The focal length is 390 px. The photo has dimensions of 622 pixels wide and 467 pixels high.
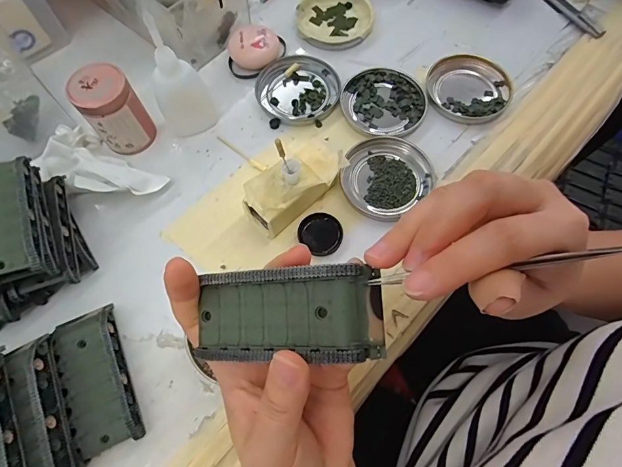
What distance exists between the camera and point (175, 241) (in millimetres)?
321

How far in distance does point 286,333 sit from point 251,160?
0.204 meters

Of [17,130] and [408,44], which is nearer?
[17,130]

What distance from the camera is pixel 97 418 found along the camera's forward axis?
0.261 meters

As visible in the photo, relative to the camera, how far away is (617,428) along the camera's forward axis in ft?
0.638

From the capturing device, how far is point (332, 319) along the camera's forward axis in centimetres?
17.5

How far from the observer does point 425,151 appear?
34.5 centimetres

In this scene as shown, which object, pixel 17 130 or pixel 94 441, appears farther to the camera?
pixel 17 130

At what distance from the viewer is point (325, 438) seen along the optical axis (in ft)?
0.715

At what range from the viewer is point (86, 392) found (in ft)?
0.878

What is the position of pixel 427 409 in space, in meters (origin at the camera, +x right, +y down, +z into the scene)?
(0.110, 0.167, 0.367)

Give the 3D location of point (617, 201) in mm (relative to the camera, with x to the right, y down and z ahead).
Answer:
(710, -75, 886)

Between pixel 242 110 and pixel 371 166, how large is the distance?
0.441 ft

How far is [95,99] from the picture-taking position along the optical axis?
30.1cm

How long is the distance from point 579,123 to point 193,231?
365mm

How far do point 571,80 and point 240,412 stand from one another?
41.5cm

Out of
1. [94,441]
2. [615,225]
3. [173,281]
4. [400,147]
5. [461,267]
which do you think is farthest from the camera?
[615,225]

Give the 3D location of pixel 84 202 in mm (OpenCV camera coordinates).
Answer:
(-190, -26, 332)

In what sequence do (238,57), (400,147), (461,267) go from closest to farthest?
(461,267), (400,147), (238,57)

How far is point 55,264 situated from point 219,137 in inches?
6.59

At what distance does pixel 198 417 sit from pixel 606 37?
1.703 ft

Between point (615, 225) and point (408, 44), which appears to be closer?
point (408, 44)

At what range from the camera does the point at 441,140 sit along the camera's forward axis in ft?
1.160
